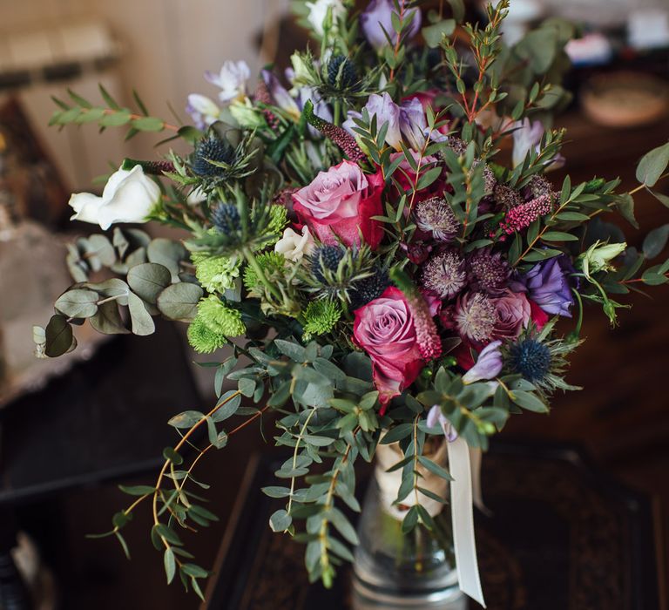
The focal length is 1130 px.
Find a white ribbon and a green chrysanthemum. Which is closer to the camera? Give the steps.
White ribbon: pixel (464, 512), depth ~ 76.7 cm
Green chrysanthemum: pixel (220, 317), depth ~ 69.3 cm
Depths: 69.3 < 76.7
Closer to the camera: green chrysanthemum
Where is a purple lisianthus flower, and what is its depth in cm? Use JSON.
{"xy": [549, 285], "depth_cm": 71.7}
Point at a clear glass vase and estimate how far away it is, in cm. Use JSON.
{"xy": [400, 552], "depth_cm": 87.3}
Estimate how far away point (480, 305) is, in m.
0.68
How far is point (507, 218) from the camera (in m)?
0.70
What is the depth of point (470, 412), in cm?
64.0
